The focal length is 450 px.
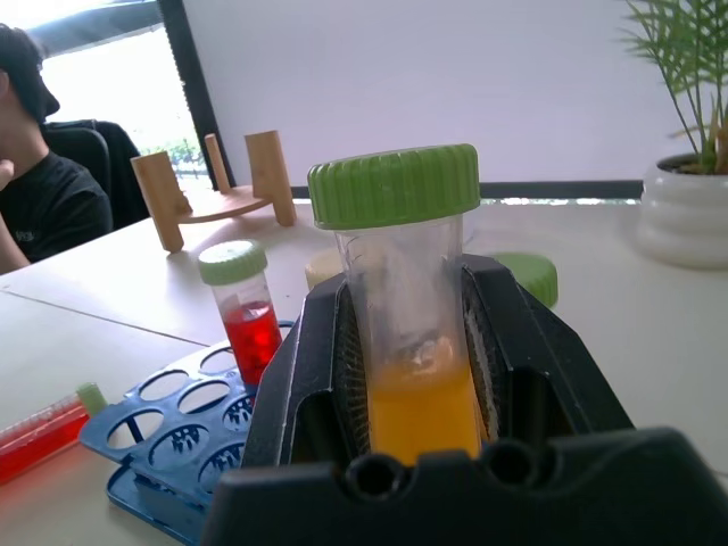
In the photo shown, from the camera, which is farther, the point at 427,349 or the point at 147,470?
the point at 147,470

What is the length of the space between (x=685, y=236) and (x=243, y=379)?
0.371 m

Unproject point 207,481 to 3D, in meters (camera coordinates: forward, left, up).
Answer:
(0.192, 0.065, -0.089)

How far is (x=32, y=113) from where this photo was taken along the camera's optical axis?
3.258ft

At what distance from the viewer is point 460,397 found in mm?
98

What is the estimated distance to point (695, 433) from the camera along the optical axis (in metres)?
0.233

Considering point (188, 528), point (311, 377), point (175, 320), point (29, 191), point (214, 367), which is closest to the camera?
point (311, 377)

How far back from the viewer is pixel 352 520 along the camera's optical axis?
54 mm

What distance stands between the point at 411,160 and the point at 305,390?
0.043 metres

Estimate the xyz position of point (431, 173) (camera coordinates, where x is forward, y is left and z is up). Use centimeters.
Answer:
(8.0, -1.3, 1.8)

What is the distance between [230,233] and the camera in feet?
2.189

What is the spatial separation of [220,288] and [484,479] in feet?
0.618

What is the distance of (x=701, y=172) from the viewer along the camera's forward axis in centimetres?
36.6

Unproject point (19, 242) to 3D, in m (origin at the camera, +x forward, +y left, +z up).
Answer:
(0.992, 0.758, 0.069)

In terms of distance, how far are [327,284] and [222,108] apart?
3.225 ft

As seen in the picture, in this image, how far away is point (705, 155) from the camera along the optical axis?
0.355m

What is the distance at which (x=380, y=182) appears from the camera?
0.263ft

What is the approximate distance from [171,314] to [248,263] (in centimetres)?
25.8

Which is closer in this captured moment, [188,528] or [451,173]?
[451,173]

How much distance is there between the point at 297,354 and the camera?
0.246 feet

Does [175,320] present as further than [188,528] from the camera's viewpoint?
Yes

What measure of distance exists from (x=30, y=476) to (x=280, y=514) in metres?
0.281

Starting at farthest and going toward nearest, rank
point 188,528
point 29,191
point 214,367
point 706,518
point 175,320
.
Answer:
point 29,191, point 175,320, point 214,367, point 188,528, point 706,518
